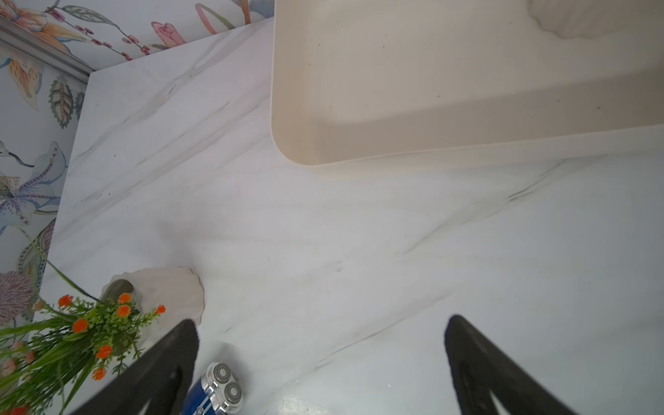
In the depth comparison of the point at (510, 266) and the point at (267, 221), the closer one is the point at (510, 266).
The camera depth at the point at (205, 80) is 38.4 centimetres.
The straight-line distance between the point at (375, 26) and the point at (93, 187) is 54.0 centimetres.
In camera coordinates, the point at (375, 26) has a depth of 29.7 centimetres.
Straight-line distance, the point at (414, 61) to the point at (205, 80): 31.9 centimetres.
From the viewpoint of this photo, the point at (414, 61) is 27.9 centimetres away.
The z-distance from the camera to the point at (71, 167) is 45.9 centimetres.
In this image, the depth of the point at (93, 187) is roughly 42.9 centimetres.
